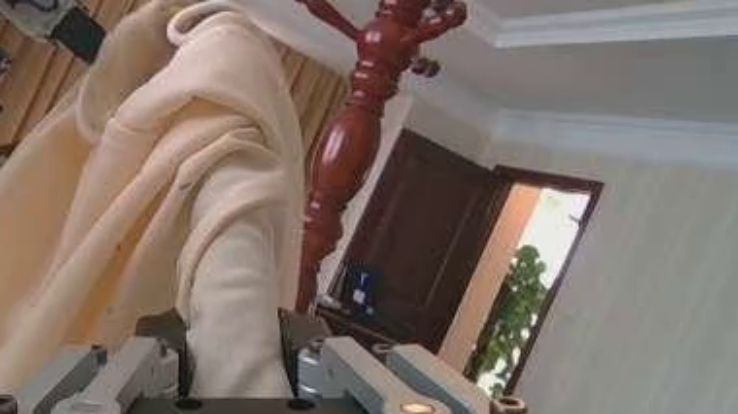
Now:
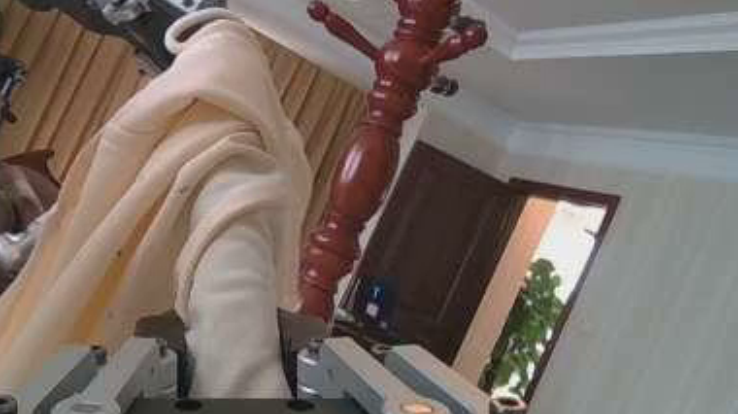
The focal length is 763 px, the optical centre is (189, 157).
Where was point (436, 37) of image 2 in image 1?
[416, 17]
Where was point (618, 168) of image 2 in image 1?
[603, 154]
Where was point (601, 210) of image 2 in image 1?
[585, 197]
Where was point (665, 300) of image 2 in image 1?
[647, 284]
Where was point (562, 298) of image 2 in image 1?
[546, 284]
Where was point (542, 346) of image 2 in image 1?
[528, 332]
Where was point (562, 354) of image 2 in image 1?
[547, 339]
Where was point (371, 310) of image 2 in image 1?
[358, 296]
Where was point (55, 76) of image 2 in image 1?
[41, 66]
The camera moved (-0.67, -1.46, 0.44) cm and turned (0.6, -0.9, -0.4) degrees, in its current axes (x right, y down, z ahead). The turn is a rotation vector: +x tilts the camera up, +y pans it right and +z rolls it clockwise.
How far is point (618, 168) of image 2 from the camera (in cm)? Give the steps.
Match in image 1: (603, 154)
Lens distortion: small
Corrected for the turn = (603, 154) rotated by (-0.6, 0.9, 0.4) degrees = (619, 165)
Disparity in y = 165 − 168 = -3 px, too small to triangulate
Estimated depth ≈ 450.2 cm
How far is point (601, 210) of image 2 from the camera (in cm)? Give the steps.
Match in image 1: (585, 197)
Lens distortion: small
Corrected for the turn = (585, 197) rotated by (-0.6, 0.9, 0.4) degrees = (600, 208)
Disparity in y = 208 − 210 = -2 px, too small to triangulate
Estimated depth ≈ 451.9 cm
